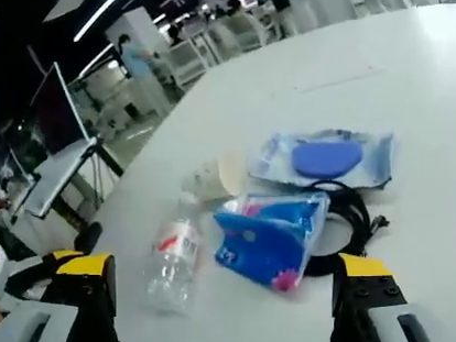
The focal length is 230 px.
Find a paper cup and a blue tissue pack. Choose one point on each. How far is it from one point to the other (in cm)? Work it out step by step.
Paper cup: pixel (221, 177), depth ≈ 32.7 cm
Blue tissue pack: pixel (273, 231), depth ≈ 23.2 cm
Offset across the image ≈ 7.2 cm
Depth offset = 32.7 - 23.2 = 9.5 cm
Straight-line distance = √(offset across the image² + depth offset²) = √(7.2² + 9.5²) = 11.9 cm
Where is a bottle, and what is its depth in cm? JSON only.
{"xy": [175, 247], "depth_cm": 26.9}
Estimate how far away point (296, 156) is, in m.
0.34
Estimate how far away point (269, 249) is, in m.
0.24
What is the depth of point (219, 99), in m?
0.75
